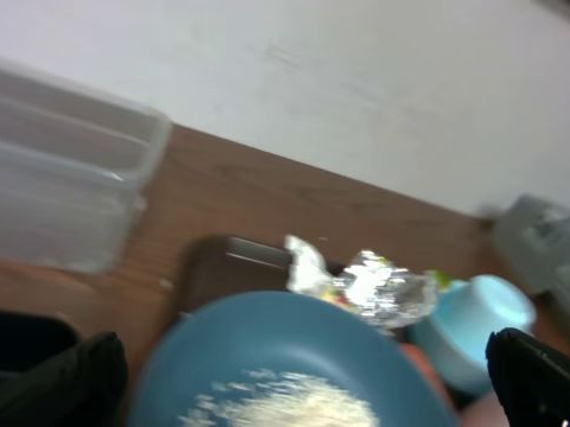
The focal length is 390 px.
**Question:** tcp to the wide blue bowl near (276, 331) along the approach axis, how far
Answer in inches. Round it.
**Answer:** 6 in.

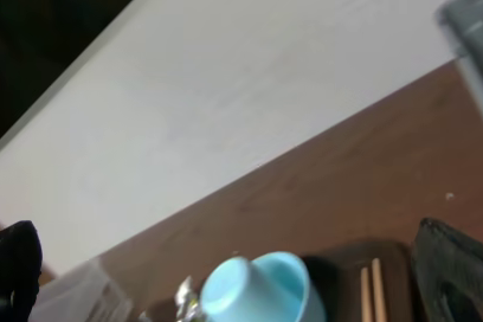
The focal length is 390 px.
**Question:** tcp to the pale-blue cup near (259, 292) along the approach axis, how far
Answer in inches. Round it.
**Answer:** 6 in.

